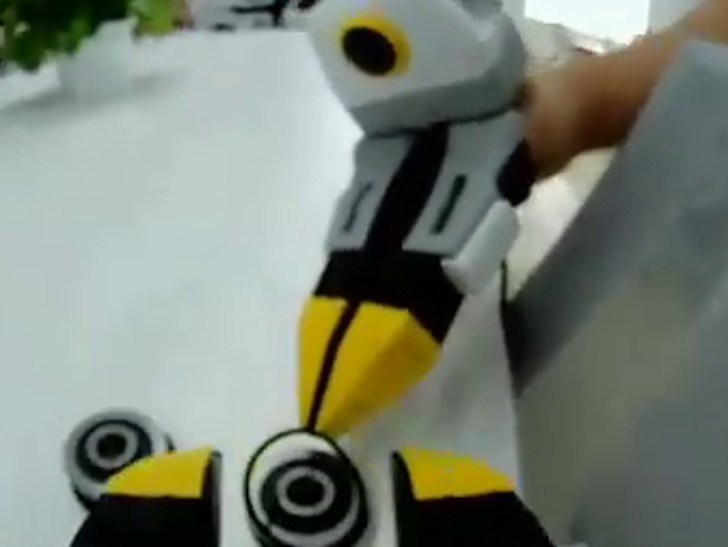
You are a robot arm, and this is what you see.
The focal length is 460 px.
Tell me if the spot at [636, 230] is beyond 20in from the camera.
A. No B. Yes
A
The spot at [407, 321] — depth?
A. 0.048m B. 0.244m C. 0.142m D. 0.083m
C
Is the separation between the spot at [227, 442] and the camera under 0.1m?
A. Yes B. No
B
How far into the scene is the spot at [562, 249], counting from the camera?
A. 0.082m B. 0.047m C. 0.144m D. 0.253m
D
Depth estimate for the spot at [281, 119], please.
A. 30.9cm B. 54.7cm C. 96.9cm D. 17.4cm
B
